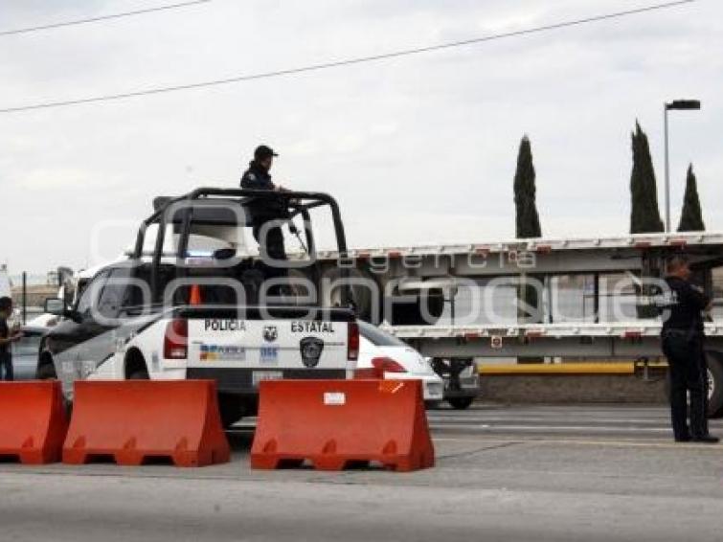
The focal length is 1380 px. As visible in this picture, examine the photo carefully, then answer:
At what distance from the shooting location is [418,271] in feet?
79.2

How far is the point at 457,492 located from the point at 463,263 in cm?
1319

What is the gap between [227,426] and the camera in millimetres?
15999

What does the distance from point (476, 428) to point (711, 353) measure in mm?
4622

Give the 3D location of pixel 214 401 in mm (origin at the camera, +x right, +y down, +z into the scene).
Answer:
(-1354, 1200, 12648)

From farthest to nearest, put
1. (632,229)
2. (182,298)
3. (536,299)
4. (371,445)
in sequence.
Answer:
(632,229) → (536,299) → (182,298) → (371,445)

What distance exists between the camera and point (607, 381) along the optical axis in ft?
86.6

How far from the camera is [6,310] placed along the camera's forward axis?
1955cm

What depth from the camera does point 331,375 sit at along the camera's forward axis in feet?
46.0

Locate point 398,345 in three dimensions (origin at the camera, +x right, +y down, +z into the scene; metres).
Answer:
(0.49, 0.98, 18.13)

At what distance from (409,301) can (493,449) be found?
10.8 m

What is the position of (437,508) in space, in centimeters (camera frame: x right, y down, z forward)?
(55, 171, 997)

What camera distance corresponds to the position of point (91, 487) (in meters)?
11.5

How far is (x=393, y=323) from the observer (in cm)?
2459

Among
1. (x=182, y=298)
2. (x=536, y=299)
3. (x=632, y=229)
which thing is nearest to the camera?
(x=182, y=298)

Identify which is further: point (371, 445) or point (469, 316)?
point (469, 316)

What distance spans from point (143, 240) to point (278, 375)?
231 centimetres

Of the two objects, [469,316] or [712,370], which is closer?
[712,370]

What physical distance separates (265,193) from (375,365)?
13.7ft

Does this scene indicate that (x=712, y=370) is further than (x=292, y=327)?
Yes

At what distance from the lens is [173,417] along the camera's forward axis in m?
12.8

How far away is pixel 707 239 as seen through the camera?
68.0 feet

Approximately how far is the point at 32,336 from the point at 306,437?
35.8 feet
